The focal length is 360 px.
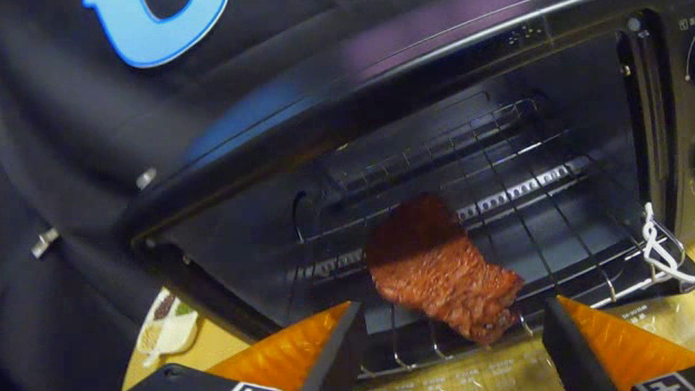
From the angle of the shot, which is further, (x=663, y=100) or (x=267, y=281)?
(x=267, y=281)

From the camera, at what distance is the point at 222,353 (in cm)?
33.4

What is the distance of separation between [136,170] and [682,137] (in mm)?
830

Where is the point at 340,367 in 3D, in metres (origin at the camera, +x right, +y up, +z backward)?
(-0.006, -0.066, -0.111)

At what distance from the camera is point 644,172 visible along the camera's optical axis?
0.416 feet

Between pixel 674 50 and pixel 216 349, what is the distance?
451mm

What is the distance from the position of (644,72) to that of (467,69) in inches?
2.98

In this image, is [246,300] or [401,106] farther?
[246,300]

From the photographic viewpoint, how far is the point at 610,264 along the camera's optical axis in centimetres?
15.5

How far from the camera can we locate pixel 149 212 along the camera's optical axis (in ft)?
0.478

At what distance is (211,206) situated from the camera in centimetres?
14.2

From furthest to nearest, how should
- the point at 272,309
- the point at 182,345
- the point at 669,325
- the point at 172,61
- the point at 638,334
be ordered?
the point at 172,61 → the point at 182,345 → the point at 272,309 → the point at 669,325 → the point at 638,334

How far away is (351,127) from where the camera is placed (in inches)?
4.42

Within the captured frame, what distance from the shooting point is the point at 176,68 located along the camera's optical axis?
606 mm

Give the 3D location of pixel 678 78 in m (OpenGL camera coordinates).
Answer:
(0.123, 0.050, -0.089)

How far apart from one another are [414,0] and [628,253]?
22.48 inches

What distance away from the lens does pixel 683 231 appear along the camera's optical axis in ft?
0.456
